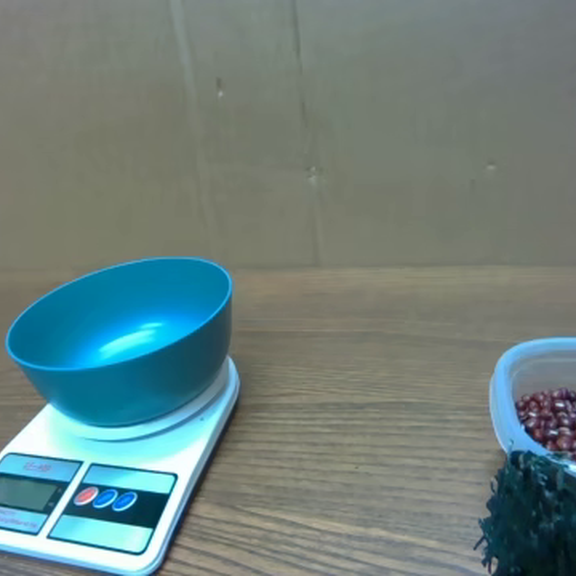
Q1. Is the breadth of the blue bowl at column 117, row 344 smaller than 10 inches?
Options: Yes | No
A1. Yes

Q2. Which object, the white scale at column 96, row 482 or the blue bowl at column 117, row 344, has more distance to the camera?
Options: the blue bowl | the white scale
A2. the blue bowl

